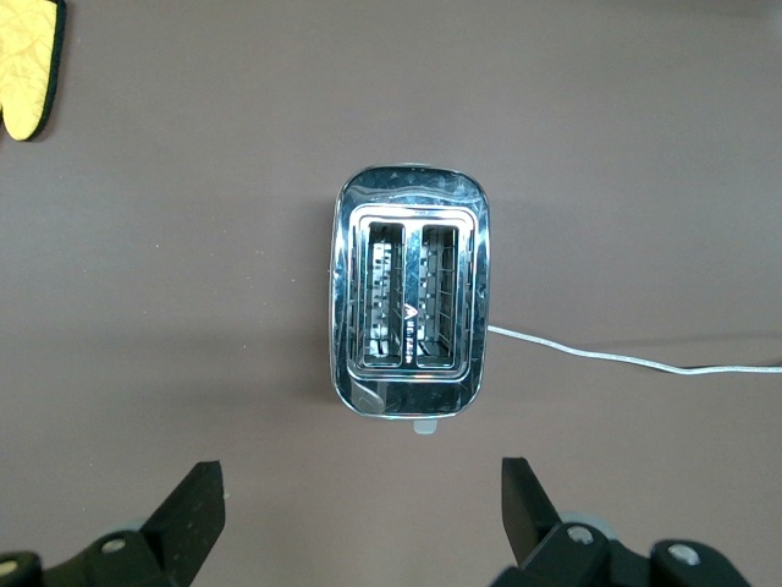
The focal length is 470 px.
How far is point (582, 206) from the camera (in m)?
0.64
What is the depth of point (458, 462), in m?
0.66
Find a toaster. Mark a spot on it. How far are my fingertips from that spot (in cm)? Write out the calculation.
Where the fingertips would meet: at (363, 467), depth ~ 16.4 cm
Toaster: at (409, 295), depth ~ 45.5 cm
Ahead = object depth - fingertip depth = 45.5 - 16.4 = 29.1 cm
Right of the fingertips ~ 2.6 cm
Down from the fingertips ~ -6.0 cm
Straight-line distance = sqrt(ahead**2 + right**2 + down**2) = sqrt(29.1**2 + 2.6**2 + (-6.0)**2) = 29.8 cm
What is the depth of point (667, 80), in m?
0.64
